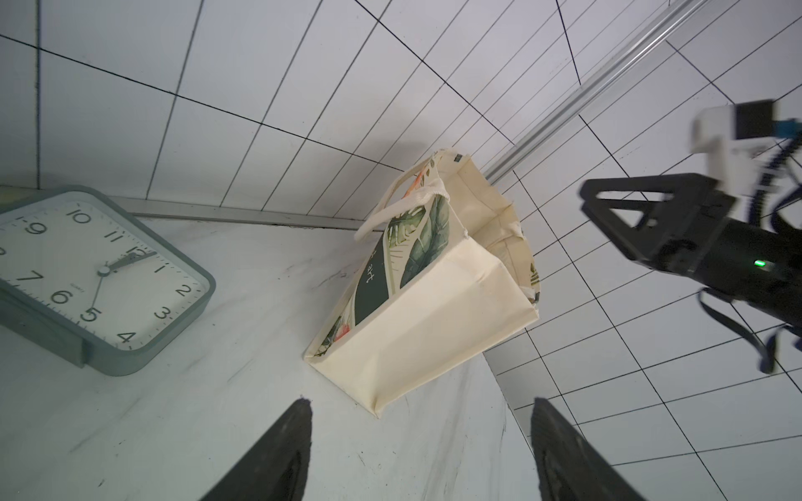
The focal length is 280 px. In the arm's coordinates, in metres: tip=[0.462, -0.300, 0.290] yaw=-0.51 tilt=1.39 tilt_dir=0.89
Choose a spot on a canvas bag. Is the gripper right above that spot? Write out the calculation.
Canvas bag: pixel (435, 322)
Where the gripper would land: below the image
Gap right in the image ≈ 0.126 m
Gap up in the image ≈ 0.151 m
Image right, in the arm's axes = (cos(yaw), sin(yaw)) = (cos(-0.51), sin(-0.51)) = (0.873, -0.488)
Image up, in the arm's axes = (-sin(yaw), cos(yaw)) = (0.488, 0.873)
Move = gap right × image right + gap up × image up = 0.126 × (0.873, -0.488) + 0.151 × (0.488, 0.873) = (0.184, 0.070) m
Target = tip + move = (0.462, -0.300) + (0.184, 0.070) = (0.646, -0.230) m
Distance to move = √(0.184² + 0.070²) = 0.197 m
Lined up (within 0.02 m)? 0.197 ≥ 0.02, so no
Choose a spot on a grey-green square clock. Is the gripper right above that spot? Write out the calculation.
Grey-green square clock: pixel (100, 278)
Where the gripper would land: below the image
Gap right in the image ≈ -0.146 m
Gap up in the image ≈ 0.126 m
Image right, in the arm's axes = (cos(yaw), sin(yaw)) = (cos(-0.51), sin(-0.51)) = (0.873, -0.488)
Image up, in the arm's axes = (-sin(yaw), cos(yaw)) = (0.488, 0.873)
Move = gap right × image right + gap up × image up = -0.146 × (0.873, -0.488) + 0.126 × (0.488, 0.873) = (-0.066, 0.181) m
Target = tip + move = (0.462, -0.300) + (-0.066, 0.181) = (0.396, -0.119) m
Distance to move = √((-0.066)² + 0.181²) = 0.193 m
Lined up (within 0.02 m)? 0.193 ≥ 0.02, so no
